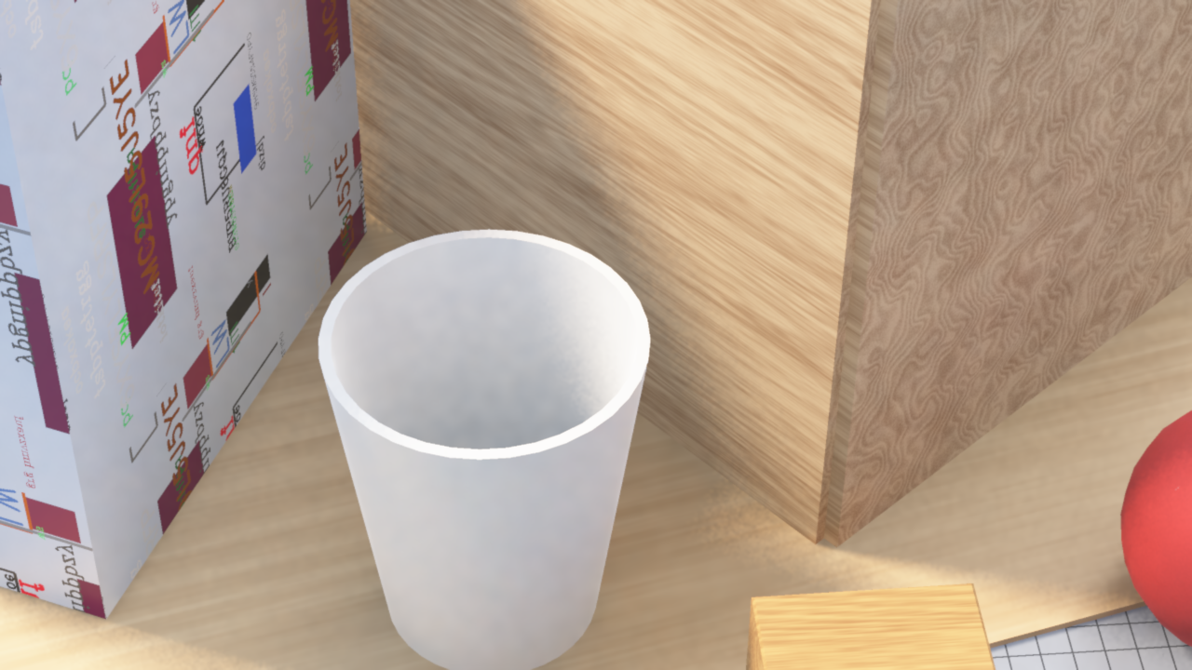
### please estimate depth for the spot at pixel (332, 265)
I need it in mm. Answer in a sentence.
It's 763 millimetres away.

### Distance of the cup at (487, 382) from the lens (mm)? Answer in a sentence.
The camera is 668 millimetres from the cup at (487, 382).

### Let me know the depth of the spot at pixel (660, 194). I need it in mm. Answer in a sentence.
I'd estimate 666 millimetres.

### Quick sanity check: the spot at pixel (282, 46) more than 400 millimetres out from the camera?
yep

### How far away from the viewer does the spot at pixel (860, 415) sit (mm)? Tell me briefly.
660 millimetres or so.

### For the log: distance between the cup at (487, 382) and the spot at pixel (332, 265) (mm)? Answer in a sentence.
They're about 114 millimetres apart.

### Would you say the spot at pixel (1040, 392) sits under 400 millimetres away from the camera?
nope

